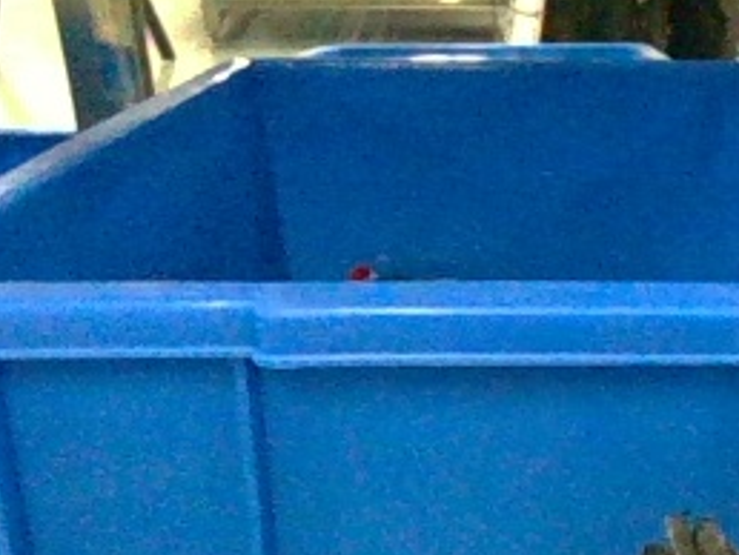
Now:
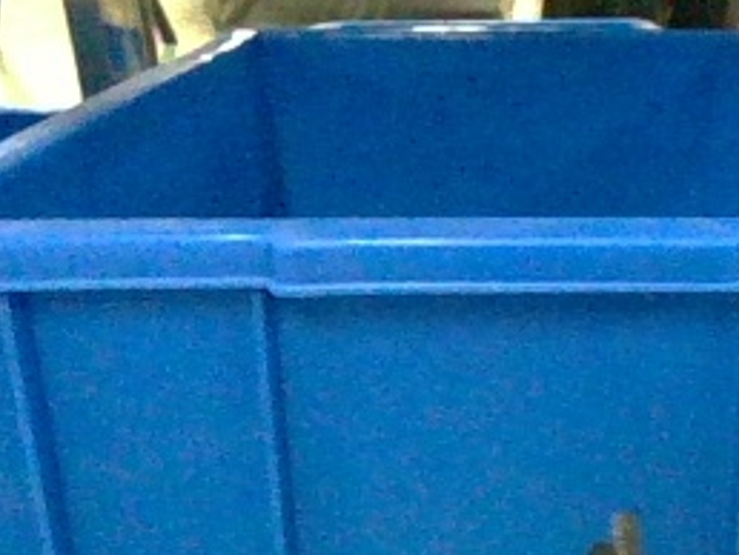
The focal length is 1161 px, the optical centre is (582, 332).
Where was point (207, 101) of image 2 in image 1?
[197, 137]
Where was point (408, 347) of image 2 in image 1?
[400, 419]
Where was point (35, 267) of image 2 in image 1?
[6, 335]
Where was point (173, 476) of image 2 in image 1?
[151, 551]
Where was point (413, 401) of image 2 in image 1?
[406, 475]
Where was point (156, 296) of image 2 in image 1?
[133, 365]
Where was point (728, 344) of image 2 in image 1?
[738, 416]
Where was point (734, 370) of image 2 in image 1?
out of view
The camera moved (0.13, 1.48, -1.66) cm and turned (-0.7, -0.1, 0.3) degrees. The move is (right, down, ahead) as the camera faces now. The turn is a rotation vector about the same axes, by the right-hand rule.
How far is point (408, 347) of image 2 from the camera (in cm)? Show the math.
In image 1: (400, 419)
Lens distortion: small
With the camera's turn undone = (400, 419) rotated by (0.7, 0.1, -0.3) degrees = (403, 406)
Shift in y = 406 − 347 = 59 px
Pixels from centre = 406 − 332 = 74 px
Depth = (focal length × move down − pixels from centre × move ahead) / shift = (1161 × 1.48 − 74 × (-1.66)) / 59 = (1718.28 − (-122.84)) / 59 = 1841.12 / 59 = 31.2 cm
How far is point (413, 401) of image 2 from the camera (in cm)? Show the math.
In image 1: (406, 475)
Lens distortion: small
With the camera's turn undone = (406, 475) rotated by (0.7, 0.1, -0.3) degrees = (409, 461)
Shift in y = 461 − 401 = 60 px
Pixels from centre = 461 − 332 = 129 px
Depth = (focal length × move down − pixels from centre × move ahead) / shift = (1161 × 1.48 − 129 × (-1.66)) / 60 = (1718.28 − (-214.14)) / 60 = 1932.42 / 60 = 32.2 cm
